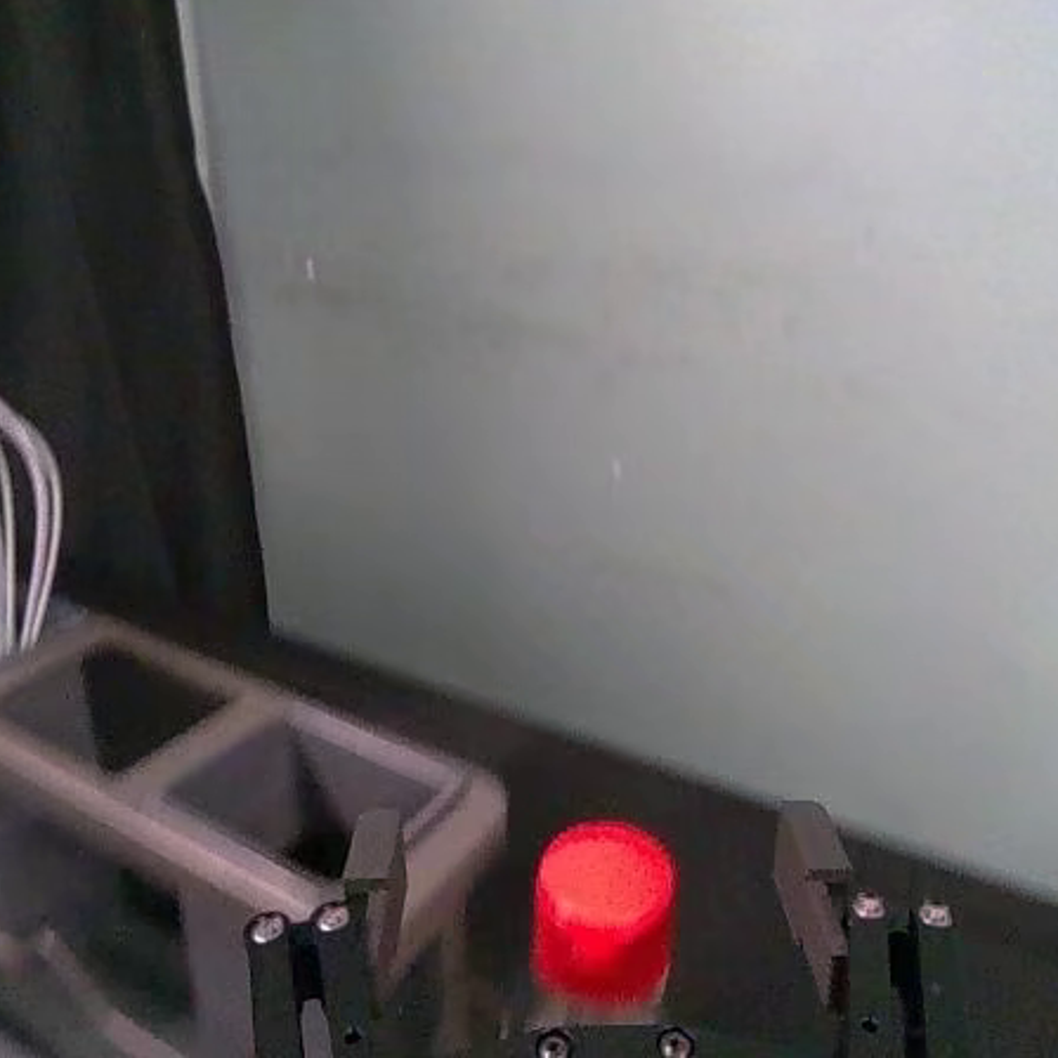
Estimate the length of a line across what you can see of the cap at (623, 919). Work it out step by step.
Physical size ~ 2.8 cm
Edges: (535, 916), (674, 922)
Size in pixels = sqrt((674 - 535)**2 + (922 - 916)**2) = 139 px
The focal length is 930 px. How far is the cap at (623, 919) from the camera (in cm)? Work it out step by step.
Distance from the camera = focal length * physical size / size in pixels = 930 * 2.8 / 139 = 18.7 cm
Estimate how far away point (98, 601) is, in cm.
74.1
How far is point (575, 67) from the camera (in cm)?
67.9
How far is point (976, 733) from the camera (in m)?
0.724
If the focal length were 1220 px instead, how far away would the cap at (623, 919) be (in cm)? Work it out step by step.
Distance from the camera = focal length * physical size / size in pixels = 1220 * 2.8 / 139 = 24.6 cm
